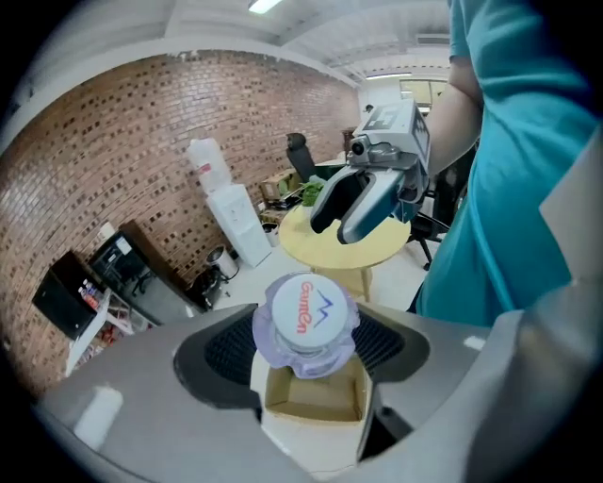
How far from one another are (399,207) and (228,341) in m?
0.201

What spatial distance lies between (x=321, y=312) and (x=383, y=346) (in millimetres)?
37

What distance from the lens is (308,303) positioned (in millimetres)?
67

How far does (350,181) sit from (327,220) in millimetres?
65

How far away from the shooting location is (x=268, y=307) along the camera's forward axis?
73 millimetres

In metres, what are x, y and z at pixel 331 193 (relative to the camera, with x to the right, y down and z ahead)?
(0.035, -0.059, 0.181)

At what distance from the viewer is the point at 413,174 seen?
12.7cm

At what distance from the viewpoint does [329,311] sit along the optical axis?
0.065 metres

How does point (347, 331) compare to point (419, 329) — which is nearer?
point (419, 329)

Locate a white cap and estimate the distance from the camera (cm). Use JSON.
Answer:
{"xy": [306, 316], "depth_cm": 6.4}

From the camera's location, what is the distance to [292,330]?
0.061m

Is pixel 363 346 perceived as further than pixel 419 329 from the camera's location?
Yes

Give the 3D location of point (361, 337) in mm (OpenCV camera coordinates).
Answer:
(34, 59, 71)

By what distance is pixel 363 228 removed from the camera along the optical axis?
128 mm

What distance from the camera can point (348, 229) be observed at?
124 millimetres

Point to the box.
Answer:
[316, 396]

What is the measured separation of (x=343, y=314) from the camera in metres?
0.064

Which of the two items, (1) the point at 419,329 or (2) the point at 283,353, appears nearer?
(1) the point at 419,329
